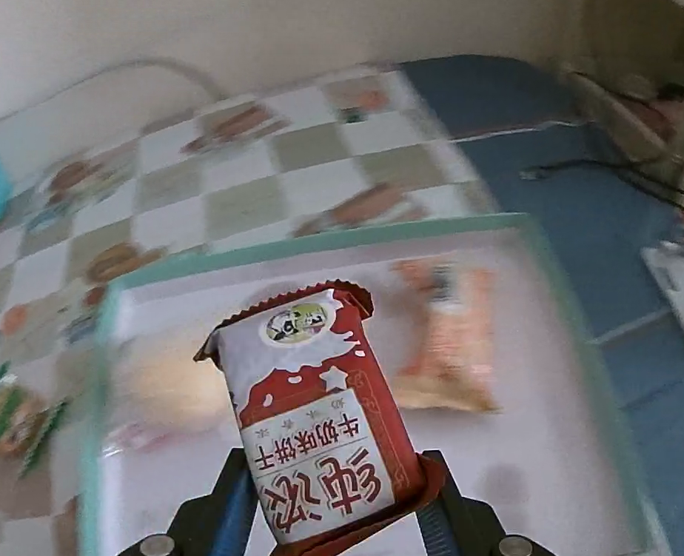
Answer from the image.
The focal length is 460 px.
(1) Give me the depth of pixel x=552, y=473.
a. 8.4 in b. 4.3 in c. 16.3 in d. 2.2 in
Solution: a
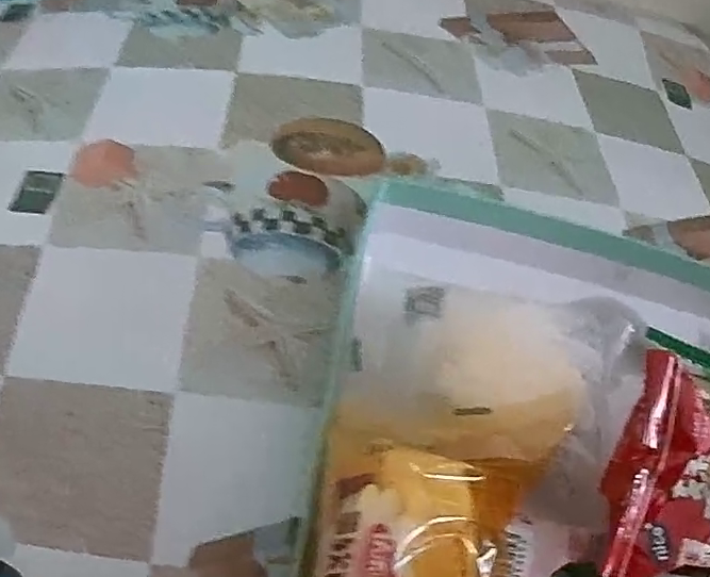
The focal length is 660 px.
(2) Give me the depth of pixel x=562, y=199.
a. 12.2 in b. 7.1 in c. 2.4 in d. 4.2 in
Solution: a
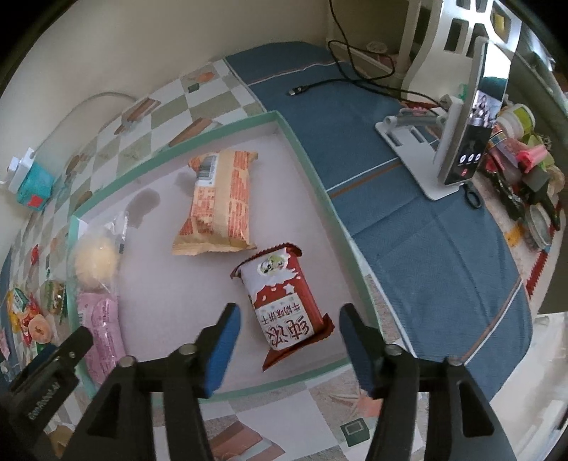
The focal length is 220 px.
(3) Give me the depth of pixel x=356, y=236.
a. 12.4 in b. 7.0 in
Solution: b
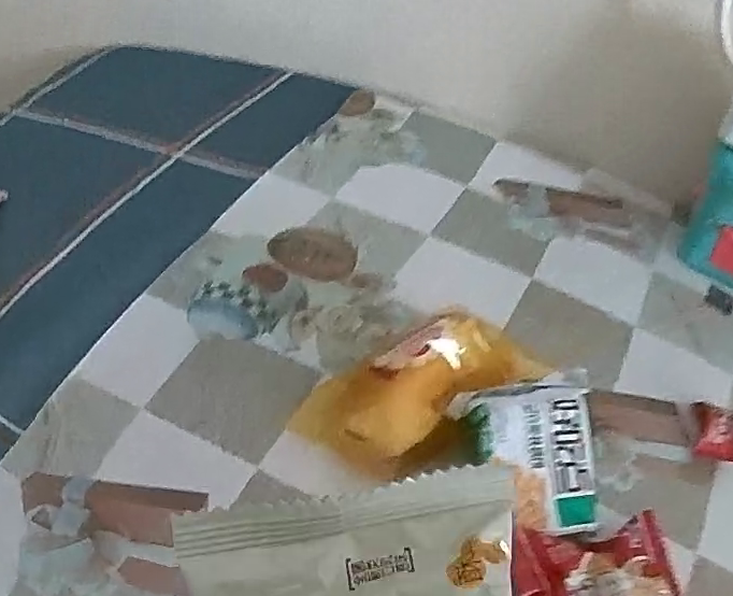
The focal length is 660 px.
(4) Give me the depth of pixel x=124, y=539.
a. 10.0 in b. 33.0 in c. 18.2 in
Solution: a
